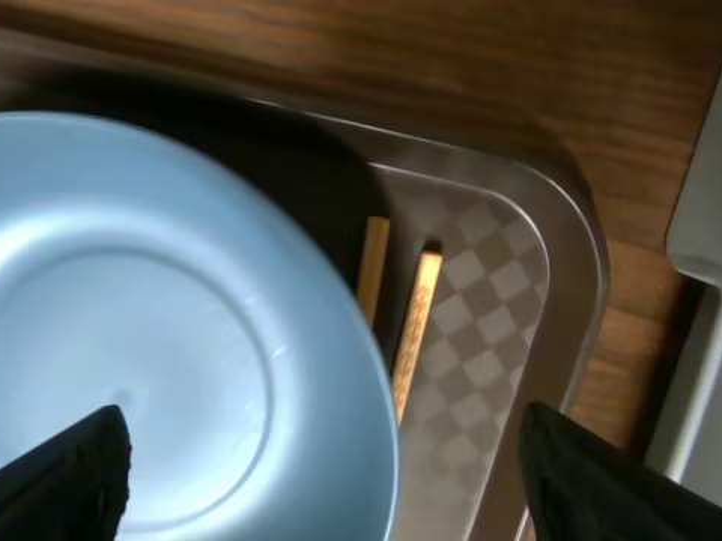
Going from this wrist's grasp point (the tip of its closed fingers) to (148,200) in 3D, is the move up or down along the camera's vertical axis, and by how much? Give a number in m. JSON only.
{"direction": "up", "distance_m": 0.056}

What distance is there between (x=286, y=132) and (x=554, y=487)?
13.1 centimetres

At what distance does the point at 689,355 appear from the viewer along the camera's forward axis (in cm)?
18.1

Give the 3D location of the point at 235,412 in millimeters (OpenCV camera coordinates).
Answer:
(-47, 53, 180)

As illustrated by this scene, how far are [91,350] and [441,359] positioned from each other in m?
0.13

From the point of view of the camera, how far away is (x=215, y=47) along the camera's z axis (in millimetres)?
162

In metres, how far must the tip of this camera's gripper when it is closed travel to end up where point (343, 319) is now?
0.04

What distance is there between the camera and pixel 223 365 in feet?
0.58

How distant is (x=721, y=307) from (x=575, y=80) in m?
0.09

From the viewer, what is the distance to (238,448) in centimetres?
18.2

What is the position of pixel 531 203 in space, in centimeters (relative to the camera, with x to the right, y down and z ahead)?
(5.9, -2.3, 17.6)

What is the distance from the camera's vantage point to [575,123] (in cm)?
17.6

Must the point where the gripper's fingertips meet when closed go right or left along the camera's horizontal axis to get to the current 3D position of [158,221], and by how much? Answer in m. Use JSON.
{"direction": "left", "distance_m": 0.057}

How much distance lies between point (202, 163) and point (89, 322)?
0.09 meters

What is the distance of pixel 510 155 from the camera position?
0.17 metres

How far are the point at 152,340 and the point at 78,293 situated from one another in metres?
0.03

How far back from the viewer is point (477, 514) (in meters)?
0.20

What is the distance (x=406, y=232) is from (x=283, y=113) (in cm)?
6.0

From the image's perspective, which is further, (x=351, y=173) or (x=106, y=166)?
(x=351, y=173)

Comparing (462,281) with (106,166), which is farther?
(462,281)

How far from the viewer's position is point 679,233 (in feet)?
0.60

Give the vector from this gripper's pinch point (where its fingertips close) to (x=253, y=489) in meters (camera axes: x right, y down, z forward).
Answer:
(-0.032, 0.050, 0.090)

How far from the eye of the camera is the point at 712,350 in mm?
160

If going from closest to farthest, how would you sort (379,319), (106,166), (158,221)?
(106,166) → (158,221) → (379,319)

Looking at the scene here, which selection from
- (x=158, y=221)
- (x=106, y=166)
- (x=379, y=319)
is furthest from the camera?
(x=379, y=319)

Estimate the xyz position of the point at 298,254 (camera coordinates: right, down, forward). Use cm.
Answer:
(-1.7, -0.4, 13.0)
